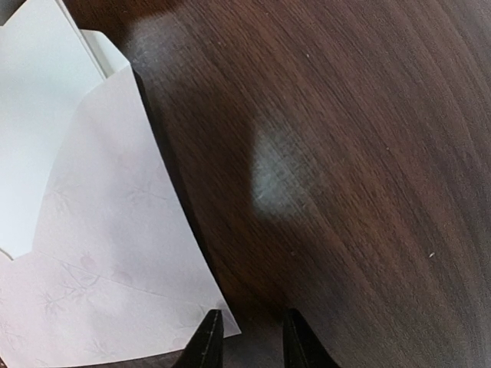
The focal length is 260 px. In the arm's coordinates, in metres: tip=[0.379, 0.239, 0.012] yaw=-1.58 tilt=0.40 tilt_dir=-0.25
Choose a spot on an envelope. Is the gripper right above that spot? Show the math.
Envelope: at (110, 284)
Going straight down, the gripper lands at: (252, 318)
Error right in the picture ≈ -0.057 m
Error up in the picture ≈ 0.014 m
Picture right, in the arm's axes = (cos(yaw), sin(yaw)) = (cos(-1.58), sin(-1.58)) = (-0.009, -1.000)
Picture up, in the arm's axes = (-sin(yaw), cos(yaw)) = (1.000, -0.009)
Move = error right × picture right + error up × picture up = -0.057 × (-0.009, -1.000) + 0.014 × (1.000, -0.009) = (0.015, 0.057) m
Target = tip + move = (0.379, 0.239) + (0.015, 0.057) = (0.394, 0.296) m
Distance to move = √(0.015² + 0.057²) = 0.059 m
Lined up (within 0.02 m)? 0.059 ≥ 0.02, so no
